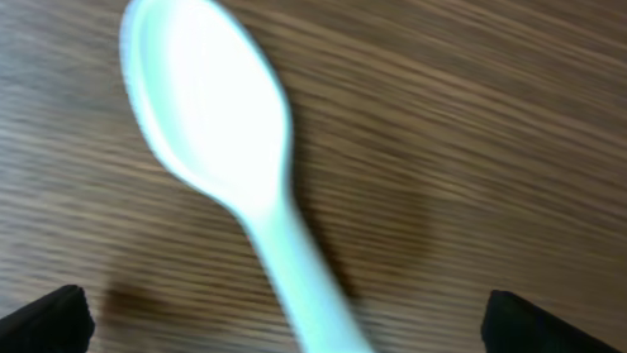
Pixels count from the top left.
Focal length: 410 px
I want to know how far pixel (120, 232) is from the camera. Roughly 103 millimetres
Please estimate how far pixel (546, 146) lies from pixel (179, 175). Roughly 109 millimetres
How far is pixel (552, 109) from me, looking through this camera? Roughly 131 millimetres
